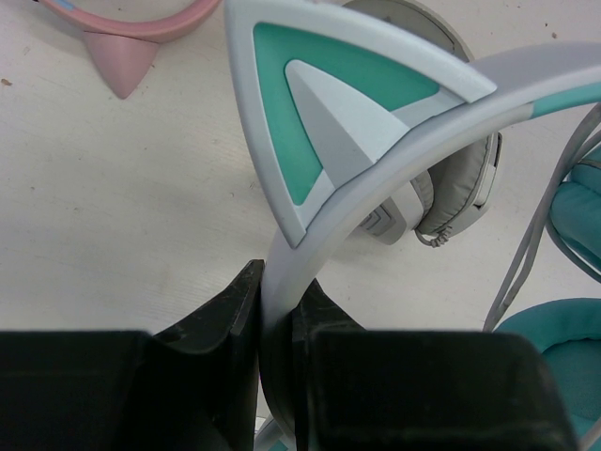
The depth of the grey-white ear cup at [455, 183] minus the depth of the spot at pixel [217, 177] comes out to -5 centimetres.
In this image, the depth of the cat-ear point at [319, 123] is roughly 8 centimetres.
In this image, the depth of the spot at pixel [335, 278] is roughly 36 centimetres.
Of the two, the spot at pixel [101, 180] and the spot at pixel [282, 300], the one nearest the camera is the spot at pixel [282, 300].
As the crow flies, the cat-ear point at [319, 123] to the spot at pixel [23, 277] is 31 centimetres.
